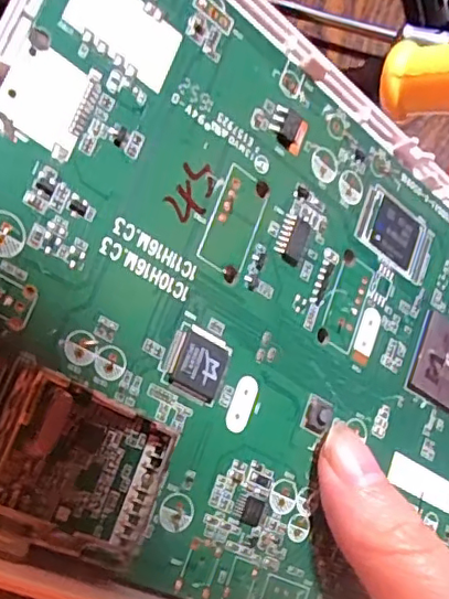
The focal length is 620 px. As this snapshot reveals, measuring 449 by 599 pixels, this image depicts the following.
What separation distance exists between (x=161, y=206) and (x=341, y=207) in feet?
0.145

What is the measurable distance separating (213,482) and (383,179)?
3.12 inches

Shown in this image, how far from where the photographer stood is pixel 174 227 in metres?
0.115

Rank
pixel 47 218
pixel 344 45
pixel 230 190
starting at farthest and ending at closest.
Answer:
pixel 344 45 > pixel 230 190 > pixel 47 218

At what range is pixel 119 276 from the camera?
107mm

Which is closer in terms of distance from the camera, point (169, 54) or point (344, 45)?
point (169, 54)

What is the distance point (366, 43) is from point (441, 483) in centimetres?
21.2

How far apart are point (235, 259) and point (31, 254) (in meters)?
0.040

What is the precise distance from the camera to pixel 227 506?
0.373ft

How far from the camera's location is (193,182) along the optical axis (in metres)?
0.118

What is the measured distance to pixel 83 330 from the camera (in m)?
0.102

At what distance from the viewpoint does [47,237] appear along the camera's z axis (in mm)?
100

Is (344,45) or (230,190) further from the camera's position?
(344,45)

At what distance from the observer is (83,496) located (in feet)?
0.303

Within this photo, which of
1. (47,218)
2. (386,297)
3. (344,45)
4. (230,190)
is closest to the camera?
(47,218)

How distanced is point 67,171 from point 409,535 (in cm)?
9.0

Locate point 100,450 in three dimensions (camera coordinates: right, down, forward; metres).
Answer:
(-0.020, 0.024, 0.095)

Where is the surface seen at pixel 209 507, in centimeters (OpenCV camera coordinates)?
(-0.3, 3.9, 11.1)

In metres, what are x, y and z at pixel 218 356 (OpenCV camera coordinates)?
(-0.001, 0.011, 0.115)

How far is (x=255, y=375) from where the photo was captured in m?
0.121

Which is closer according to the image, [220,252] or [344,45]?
[220,252]

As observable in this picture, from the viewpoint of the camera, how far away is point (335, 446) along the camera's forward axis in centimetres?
12.4

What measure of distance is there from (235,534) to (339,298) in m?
0.055
